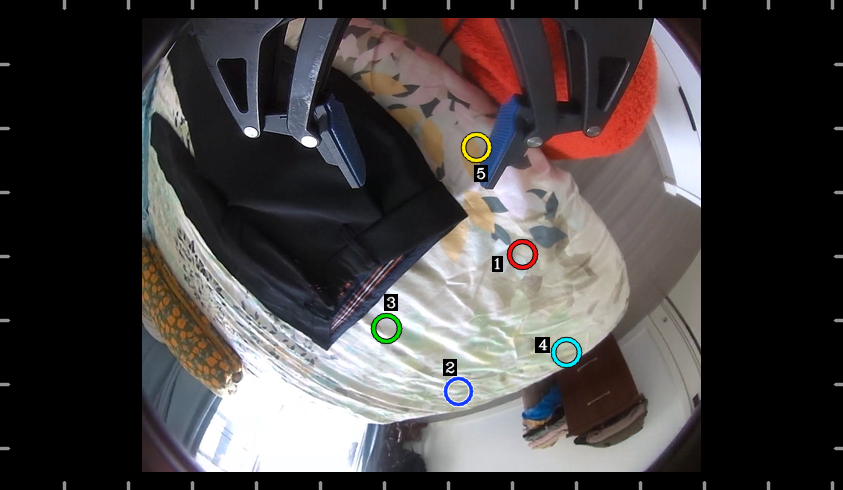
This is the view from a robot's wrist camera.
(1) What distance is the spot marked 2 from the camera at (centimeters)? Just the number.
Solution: 36.1
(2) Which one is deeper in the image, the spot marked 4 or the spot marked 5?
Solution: spot marked 4
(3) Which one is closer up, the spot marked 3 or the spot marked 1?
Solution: spot marked 1
